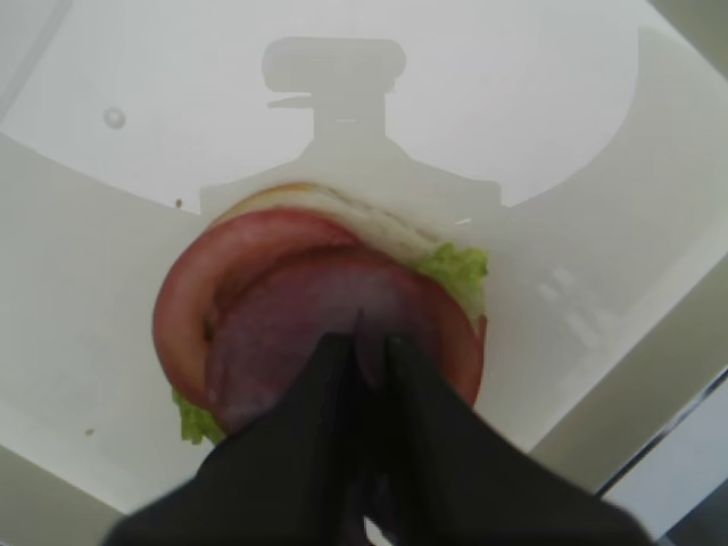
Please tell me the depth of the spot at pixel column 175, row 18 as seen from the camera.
around 5.9in
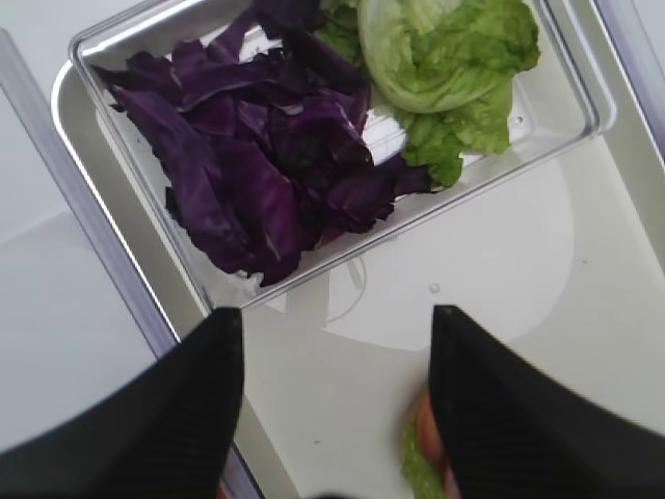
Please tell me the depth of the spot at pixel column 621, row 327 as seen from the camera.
around 11.1in
